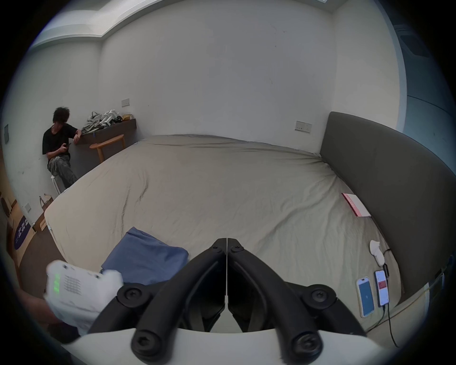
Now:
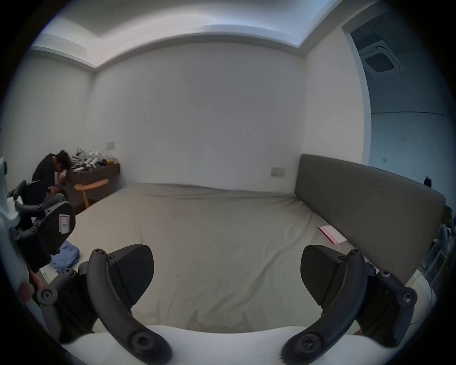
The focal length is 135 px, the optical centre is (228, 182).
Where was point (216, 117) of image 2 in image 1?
[235, 64]
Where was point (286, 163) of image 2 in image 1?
[313, 119]
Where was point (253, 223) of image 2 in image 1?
[270, 175]
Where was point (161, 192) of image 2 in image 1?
[177, 141]
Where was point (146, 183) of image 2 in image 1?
[163, 135]
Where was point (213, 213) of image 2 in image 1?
[228, 161]
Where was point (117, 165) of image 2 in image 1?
[133, 120]
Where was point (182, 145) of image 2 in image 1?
[199, 93]
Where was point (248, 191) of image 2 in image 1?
[269, 144]
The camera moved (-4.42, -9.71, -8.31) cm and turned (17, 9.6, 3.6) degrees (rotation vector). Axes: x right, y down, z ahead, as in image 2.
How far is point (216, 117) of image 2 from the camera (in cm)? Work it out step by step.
Same point in image 1: (235, 64)
Lens distortion: too large to triangulate
Estimated depth ≈ 132.2 cm
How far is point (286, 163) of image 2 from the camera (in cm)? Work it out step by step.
Same point in image 1: (313, 119)
Lens distortion: too large to triangulate
Estimated depth ≈ 145.7 cm
